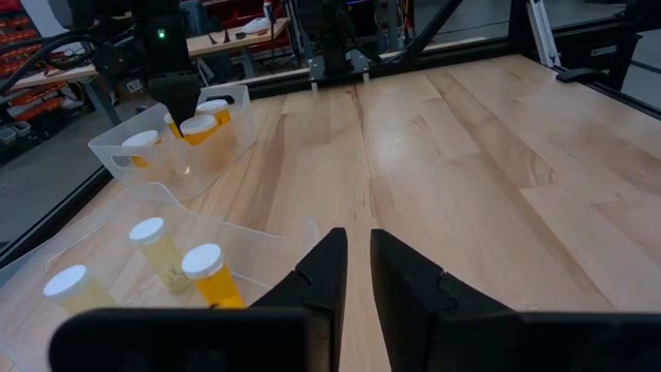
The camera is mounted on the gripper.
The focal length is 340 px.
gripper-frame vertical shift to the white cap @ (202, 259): down 6 cm
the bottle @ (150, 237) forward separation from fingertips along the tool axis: 13 cm
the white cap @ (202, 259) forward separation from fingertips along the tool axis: 9 cm
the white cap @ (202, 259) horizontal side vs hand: left
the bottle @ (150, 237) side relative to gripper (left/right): left
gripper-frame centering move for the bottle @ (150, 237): left 15 cm, down 7 cm
